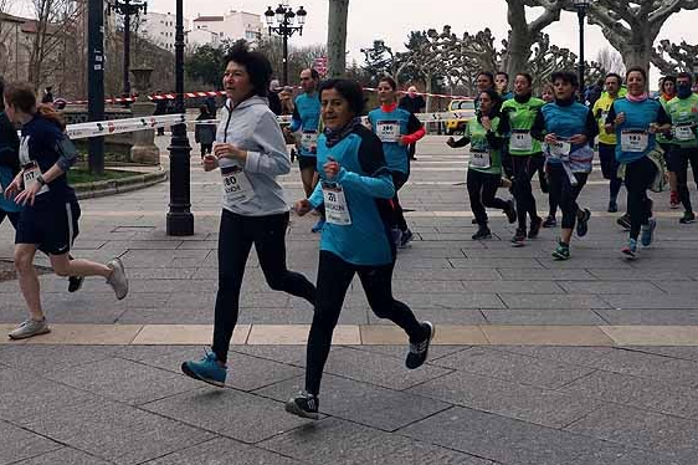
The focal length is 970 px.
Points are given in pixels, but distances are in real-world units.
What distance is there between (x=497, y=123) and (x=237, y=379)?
582 centimetres

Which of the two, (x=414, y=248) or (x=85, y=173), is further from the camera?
(x=85, y=173)

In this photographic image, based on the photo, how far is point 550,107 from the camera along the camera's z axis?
9.83 meters

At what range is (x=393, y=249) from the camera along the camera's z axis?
4875 mm

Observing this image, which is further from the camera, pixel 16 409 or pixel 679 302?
pixel 679 302

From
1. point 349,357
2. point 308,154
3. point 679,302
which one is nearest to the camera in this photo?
point 349,357

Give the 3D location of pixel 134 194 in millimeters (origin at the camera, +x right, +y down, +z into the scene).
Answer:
(-3617, -644, 16265)

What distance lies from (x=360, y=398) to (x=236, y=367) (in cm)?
90

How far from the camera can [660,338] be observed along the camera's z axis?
243 inches

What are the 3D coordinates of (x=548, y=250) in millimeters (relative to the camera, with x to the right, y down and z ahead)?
(2054, 180, 10021)

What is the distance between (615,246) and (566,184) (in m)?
1.17

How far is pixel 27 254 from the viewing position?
240 inches

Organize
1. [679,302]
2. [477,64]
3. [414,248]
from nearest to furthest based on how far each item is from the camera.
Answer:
[679,302]
[414,248]
[477,64]

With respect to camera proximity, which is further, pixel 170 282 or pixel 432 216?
pixel 432 216

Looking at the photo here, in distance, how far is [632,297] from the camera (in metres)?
7.52

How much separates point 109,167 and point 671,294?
51.0ft

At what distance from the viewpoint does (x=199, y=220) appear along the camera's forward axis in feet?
40.4

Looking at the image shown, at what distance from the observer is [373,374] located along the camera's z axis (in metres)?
5.40

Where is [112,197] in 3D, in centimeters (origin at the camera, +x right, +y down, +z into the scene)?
(-389, -59, 1583)

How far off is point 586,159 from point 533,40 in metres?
16.5

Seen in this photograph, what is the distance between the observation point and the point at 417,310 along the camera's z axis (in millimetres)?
7052

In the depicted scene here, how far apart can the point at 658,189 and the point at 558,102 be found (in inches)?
288

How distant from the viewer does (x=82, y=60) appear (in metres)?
42.9
